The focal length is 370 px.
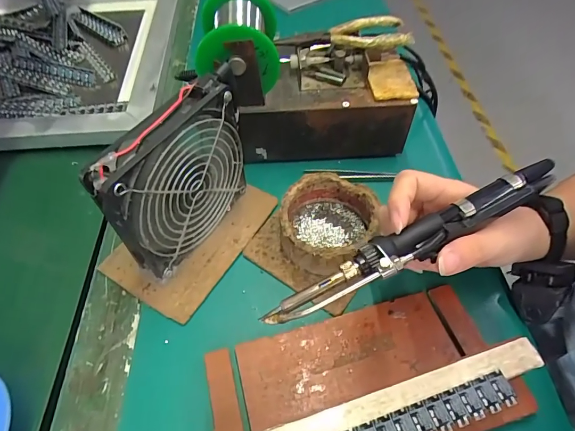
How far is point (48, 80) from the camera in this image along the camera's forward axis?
1.554ft

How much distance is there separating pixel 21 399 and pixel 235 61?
303 mm

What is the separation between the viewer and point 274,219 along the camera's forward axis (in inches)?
13.78

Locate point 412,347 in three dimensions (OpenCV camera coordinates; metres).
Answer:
(0.092, 0.097, 0.276)

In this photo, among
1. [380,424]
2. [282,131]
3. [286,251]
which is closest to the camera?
[380,424]

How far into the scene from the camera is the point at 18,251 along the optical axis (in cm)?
33.5

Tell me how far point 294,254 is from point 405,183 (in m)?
0.115

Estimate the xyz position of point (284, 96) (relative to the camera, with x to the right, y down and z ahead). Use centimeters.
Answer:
(-0.3, -11.3, 35.3)

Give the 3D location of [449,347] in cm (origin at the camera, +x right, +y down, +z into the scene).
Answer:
(11.9, 9.7, 27.4)

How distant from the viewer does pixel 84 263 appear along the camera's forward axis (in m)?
0.329

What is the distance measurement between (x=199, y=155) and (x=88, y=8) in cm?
50.2

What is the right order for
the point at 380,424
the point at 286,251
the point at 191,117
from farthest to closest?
the point at 286,251 > the point at 191,117 > the point at 380,424

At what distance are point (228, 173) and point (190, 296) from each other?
106 mm

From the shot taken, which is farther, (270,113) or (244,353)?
(270,113)

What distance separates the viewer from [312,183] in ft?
1.090

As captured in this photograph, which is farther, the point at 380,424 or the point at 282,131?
the point at 282,131

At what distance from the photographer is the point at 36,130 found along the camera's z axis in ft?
1.315

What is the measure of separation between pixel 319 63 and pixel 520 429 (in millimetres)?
339

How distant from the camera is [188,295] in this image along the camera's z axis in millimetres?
305

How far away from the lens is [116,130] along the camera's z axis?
1.324 feet

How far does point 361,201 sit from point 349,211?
2.0 centimetres

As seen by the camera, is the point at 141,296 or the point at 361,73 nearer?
the point at 141,296

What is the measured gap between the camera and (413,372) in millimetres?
267
